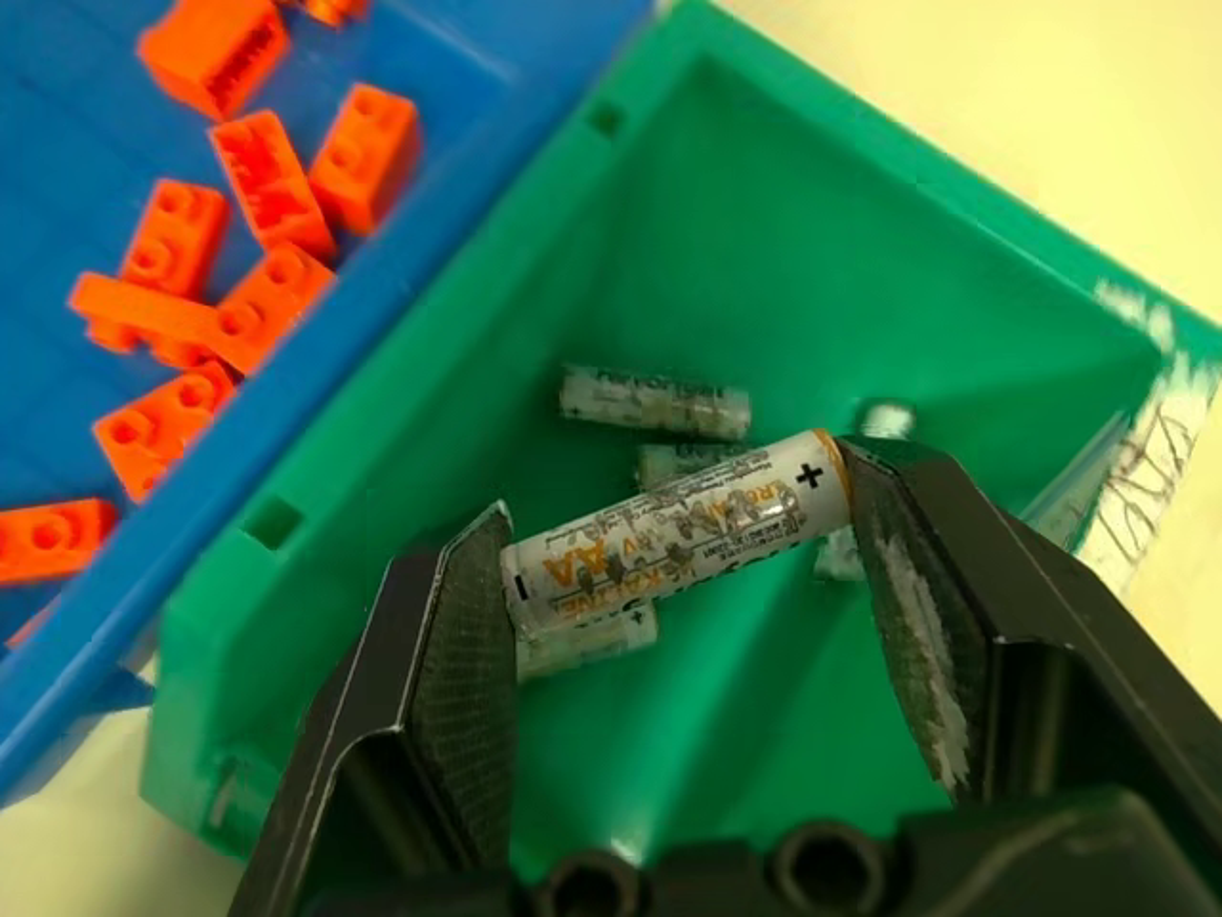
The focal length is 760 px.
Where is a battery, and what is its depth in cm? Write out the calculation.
Position in the image: (774, 497)
Edge pixels: (507, 601), (844, 471)
Size in pixels = sqrt((844 - 507)^2 + (601 - 471)^2) = 361 px
True size ≈ 4.8 cm
Depth = focal length * true size / size in pixels = 760 * 4.8 / 361 = 10.1 cm
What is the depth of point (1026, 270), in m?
0.131
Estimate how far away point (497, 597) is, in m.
0.098
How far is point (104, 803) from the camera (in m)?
0.139
